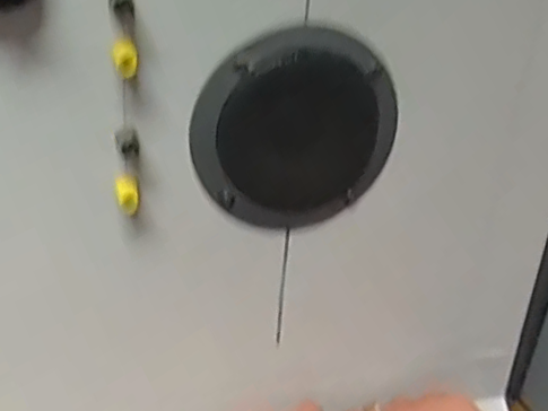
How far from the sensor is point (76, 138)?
0.376 meters

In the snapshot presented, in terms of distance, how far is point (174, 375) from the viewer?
47.2 cm

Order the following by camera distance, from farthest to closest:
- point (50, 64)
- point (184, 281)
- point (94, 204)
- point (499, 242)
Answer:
point (499, 242), point (184, 281), point (94, 204), point (50, 64)

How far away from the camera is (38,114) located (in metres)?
0.366

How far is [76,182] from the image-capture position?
39.0 cm

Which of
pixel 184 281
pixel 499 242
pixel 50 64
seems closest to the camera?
pixel 50 64

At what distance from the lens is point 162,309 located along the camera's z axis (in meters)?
0.450

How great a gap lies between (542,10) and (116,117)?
0.268 metres

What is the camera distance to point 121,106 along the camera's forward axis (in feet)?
1.224

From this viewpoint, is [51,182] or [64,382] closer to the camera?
[51,182]

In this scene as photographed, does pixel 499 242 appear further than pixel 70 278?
Yes

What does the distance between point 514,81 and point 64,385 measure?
13.92 inches

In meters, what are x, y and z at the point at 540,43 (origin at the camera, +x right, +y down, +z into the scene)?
(0.169, -0.103, 0.446)

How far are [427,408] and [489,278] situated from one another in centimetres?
12.7

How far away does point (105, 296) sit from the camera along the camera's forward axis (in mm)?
436

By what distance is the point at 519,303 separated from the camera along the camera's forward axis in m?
0.545

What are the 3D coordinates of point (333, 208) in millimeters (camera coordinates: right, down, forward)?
(39, 2, 455)

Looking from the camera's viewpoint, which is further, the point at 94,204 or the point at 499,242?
the point at 499,242

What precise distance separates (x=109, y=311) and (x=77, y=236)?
5.9 centimetres

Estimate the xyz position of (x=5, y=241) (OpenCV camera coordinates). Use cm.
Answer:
(-15.3, 2.0, 39.8)

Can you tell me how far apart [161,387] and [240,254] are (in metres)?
0.111

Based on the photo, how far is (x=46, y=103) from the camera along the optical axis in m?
0.363

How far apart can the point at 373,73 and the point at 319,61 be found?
0.034 metres
